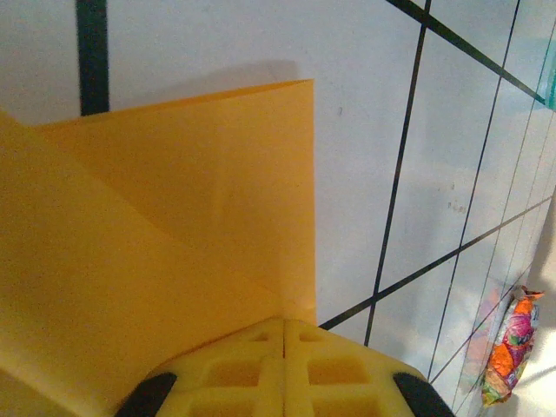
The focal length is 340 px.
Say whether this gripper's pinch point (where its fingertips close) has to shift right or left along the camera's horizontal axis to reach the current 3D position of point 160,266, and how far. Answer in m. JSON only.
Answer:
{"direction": "left", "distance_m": 0.023}

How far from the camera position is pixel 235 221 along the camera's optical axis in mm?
72

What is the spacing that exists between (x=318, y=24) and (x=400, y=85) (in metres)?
0.044

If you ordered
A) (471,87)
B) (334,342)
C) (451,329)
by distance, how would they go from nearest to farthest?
(334,342) → (471,87) → (451,329)

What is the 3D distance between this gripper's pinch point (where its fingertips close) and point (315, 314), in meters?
0.017

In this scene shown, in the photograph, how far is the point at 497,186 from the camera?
0.234 metres

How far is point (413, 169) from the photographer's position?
5.16 inches

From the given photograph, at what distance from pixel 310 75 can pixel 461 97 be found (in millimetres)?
102

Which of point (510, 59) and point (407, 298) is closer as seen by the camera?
point (407, 298)

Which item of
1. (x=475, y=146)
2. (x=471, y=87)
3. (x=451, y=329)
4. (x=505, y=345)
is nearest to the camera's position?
(x=471, y=87)

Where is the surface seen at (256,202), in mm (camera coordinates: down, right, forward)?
(-2, -4, 75)

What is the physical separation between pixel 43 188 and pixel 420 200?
0.437ft

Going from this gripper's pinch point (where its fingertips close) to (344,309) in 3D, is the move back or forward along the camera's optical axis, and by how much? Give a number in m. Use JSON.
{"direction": "forward", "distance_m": 0.025}

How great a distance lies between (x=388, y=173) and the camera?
0.117 m

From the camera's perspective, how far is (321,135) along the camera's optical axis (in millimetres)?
88

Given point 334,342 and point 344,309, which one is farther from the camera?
point 344,309

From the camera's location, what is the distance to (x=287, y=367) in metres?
0.066

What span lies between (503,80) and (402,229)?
117mm

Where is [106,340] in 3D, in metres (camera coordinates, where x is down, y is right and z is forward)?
(0.023, -0.030, 0.060)

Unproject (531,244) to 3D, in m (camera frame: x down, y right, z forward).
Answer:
(0.044, 0.333, 0.444)

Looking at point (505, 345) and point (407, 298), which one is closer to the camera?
point (407, 298)

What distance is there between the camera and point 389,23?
97mm

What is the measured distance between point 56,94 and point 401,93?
0.098m

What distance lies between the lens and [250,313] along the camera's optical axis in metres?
0.082

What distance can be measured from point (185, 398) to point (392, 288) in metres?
0.109

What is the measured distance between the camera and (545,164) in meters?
0.362

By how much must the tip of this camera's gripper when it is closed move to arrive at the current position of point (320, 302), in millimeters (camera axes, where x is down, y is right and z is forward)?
(-6, 12, 13)
